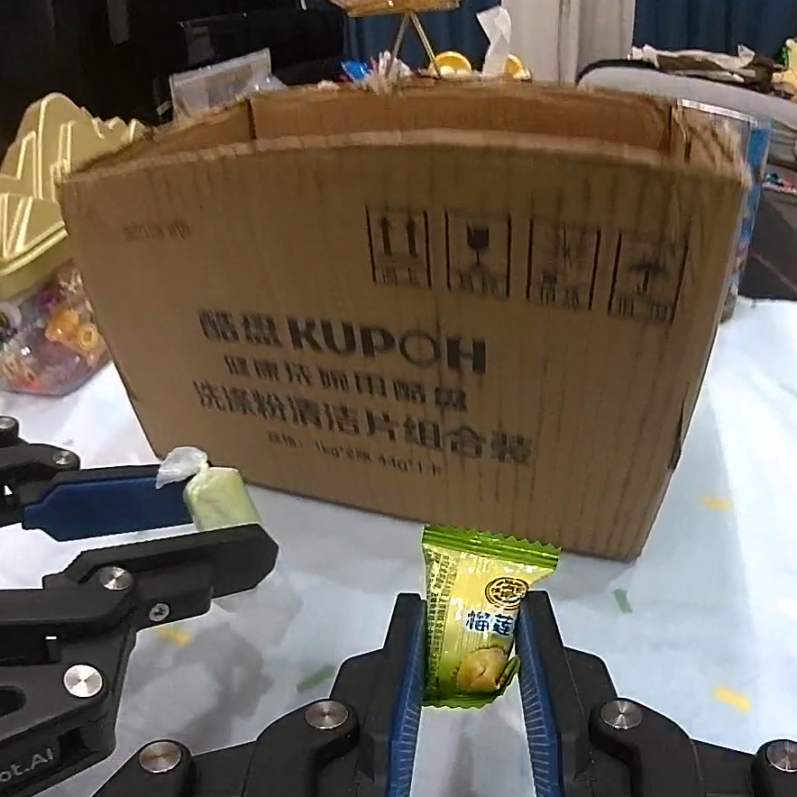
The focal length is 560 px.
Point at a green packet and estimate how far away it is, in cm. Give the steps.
Position in the image: (480, 577)
Edge pixels: (471, 706), (492, 534)
Size in the image = √((492 − 471)² + (706 − 534)²) = 173 px
Real size ≈ 3.9 cm
Distance from the camera = focal length × real size ÷ size in the image = 560 × 3.9 ÷ 173 = 12.6 cm
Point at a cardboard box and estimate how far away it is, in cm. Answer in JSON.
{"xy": [444, 300], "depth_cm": 14.6}
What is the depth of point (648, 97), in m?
0.20
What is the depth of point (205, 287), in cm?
16.2
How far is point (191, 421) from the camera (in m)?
0.22
